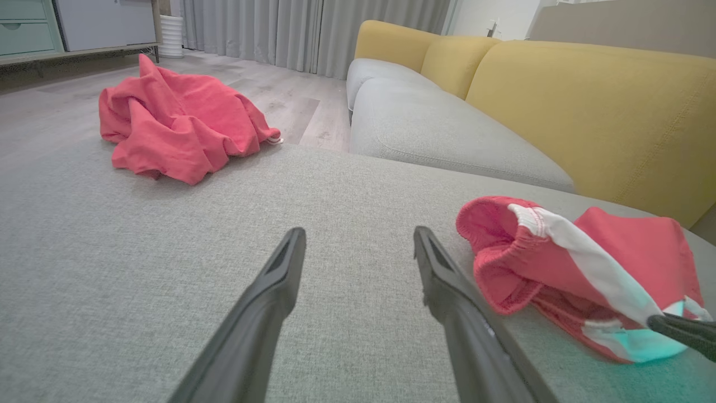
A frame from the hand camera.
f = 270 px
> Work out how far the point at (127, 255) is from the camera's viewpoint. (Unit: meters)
0.189 m.
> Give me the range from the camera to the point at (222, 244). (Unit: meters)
0.212 m.
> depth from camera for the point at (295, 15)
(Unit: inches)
122.0 in.
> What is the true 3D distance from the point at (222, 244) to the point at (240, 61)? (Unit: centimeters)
371.8 cm.
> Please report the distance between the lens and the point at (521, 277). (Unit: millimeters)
192 mm.
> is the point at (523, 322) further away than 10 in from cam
No.
